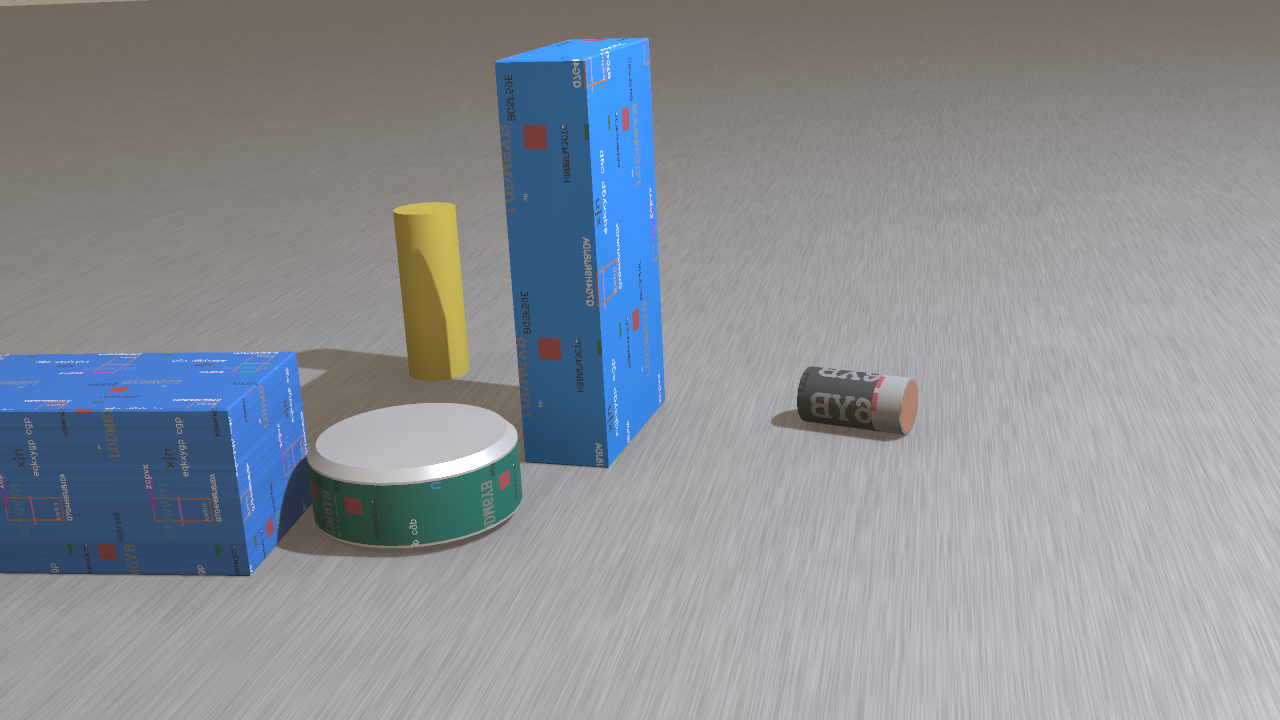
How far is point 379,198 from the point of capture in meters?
1.28

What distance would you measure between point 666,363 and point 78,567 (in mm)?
329

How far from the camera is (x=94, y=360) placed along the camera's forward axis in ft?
1.95

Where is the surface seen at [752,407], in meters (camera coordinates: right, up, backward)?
(0.055, -0.023, -0.703)

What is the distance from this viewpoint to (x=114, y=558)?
1.807ft

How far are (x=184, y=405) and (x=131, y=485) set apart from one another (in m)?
0.04

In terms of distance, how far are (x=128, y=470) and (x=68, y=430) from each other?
0.086 ft

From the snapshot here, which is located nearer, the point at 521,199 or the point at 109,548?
the point at 109,548

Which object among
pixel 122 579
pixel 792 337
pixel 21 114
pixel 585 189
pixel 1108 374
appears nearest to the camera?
pixel 122 579

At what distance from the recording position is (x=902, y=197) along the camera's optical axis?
1.18 metres

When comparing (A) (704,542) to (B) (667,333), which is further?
(B) (667,333)

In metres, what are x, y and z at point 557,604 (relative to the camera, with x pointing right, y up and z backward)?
(-0.029, -0.087, -0.512)

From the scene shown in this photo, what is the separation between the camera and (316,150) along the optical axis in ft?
5.18

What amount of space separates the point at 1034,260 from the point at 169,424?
61.3 centimetres

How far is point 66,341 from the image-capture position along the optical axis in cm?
87.8

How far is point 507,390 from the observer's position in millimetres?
746

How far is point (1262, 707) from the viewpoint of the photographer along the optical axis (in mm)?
426
